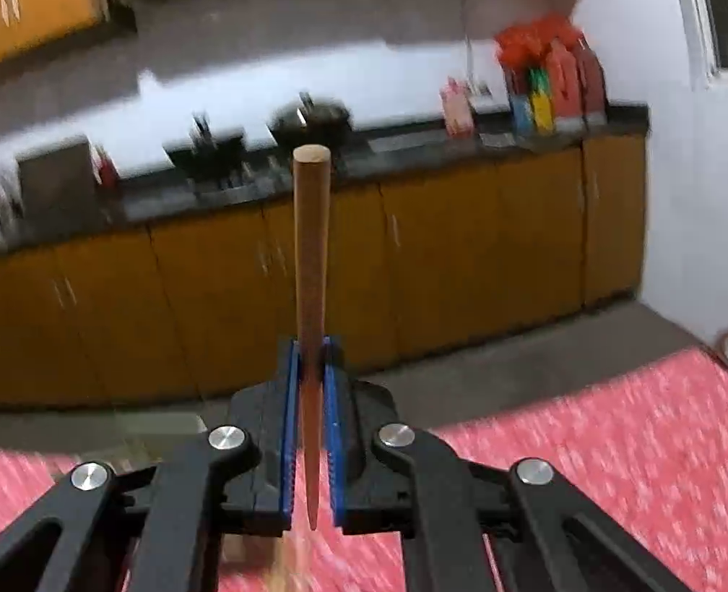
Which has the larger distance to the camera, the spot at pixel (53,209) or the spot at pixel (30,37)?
The spot at pixel (53,209)
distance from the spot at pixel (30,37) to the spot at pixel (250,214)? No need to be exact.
Approximately 1.1 m
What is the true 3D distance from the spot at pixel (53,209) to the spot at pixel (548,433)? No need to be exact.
Approximately 2.0 m
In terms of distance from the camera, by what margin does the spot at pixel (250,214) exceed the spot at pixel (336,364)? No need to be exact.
Approximately 1.2 m
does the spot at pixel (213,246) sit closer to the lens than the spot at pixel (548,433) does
No
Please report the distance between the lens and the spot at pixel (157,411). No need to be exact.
Approximately 1.5 m
